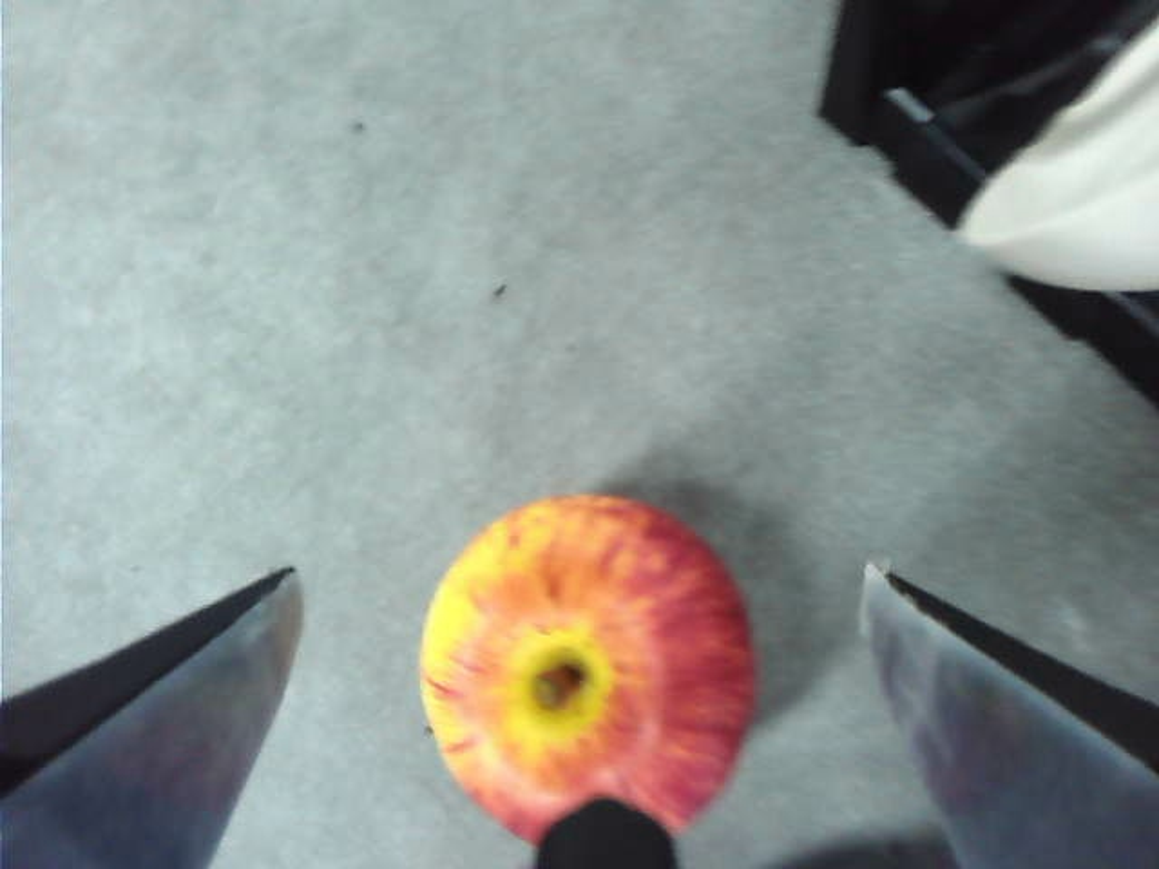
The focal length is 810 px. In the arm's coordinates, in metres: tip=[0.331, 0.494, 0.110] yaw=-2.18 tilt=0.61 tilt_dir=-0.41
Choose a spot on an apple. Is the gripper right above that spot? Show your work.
Apple: at (591, 659)
Going straight down, the gripper lands at: (608, 594)
Offset right in the picture ≈ -0.003 m
Offset up in the picture ≈ -0.012 m
Picture right, in the arm's axes = (cos(yaw), sin(yaw)) = (cos(-2.18), sin(-2.18)) = (-0.572, -0.820)
Picture up, in the arm's axes = (-sin(yaw), cos(yaw)) = (0.820, -0.572)
Move = offset right × picture right + offset up × picture up = -0.003 × (-0.572, -0.820) + (-0.012) × (0.820, -0.572) = (-0.008, 0.009) m
New position = tip + move = (0.331, 0.494) + (-0.008, 0.009) = (0.323, 0.503) m
Distance to move = √((-0.008)² + 0.009²) = 0.012 m
Lined up (within 0.02 m)? 0.012 < 0.02, so yes
